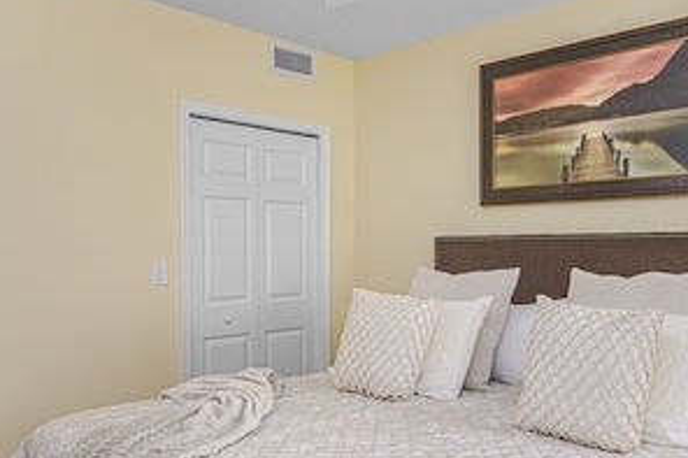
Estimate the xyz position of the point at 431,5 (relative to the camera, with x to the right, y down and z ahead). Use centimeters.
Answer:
(47, -114, 352)

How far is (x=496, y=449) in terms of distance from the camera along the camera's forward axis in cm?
189

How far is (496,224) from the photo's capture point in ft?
12.1

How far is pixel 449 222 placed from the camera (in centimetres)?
395

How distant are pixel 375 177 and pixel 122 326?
5.81ft

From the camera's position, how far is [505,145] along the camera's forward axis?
3613 mm

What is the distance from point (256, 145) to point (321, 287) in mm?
983

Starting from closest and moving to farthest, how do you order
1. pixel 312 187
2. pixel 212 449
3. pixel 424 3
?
pixel 212 449, pixel 424 3, pixel 312 187

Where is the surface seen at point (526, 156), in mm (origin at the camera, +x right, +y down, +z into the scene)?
(991, -385, 3508)

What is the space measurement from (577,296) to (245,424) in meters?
1.44

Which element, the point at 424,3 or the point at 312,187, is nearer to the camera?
the point at 424,3

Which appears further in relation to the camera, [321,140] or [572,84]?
[321,140]

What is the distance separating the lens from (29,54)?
338 cm

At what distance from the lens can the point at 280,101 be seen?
167 inches

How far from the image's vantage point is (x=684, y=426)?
1851 mm

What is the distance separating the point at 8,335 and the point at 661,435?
2.81 metres

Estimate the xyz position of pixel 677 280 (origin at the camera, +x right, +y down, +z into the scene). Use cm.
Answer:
(130, 20, 241)

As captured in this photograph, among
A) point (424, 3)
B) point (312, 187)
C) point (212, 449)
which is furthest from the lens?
point (312, 187)

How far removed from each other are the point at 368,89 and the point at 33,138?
1.99 meters

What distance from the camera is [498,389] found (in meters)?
2.75

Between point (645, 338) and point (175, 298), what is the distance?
2.58 meters

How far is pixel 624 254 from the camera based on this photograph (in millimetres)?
2871

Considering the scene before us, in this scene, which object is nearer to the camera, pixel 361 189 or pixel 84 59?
pixel 84 59
